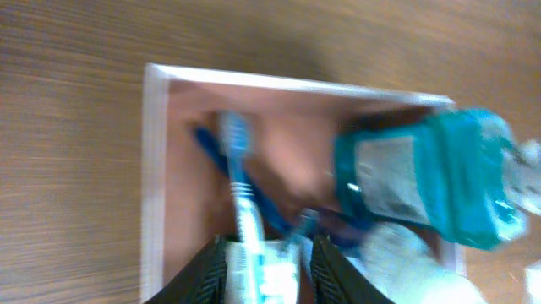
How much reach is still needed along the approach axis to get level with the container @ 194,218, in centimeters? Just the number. 10.0
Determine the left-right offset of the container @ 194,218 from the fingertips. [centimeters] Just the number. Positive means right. -5.9
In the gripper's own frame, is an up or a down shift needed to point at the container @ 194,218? down
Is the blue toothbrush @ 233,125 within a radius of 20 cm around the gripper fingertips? yes
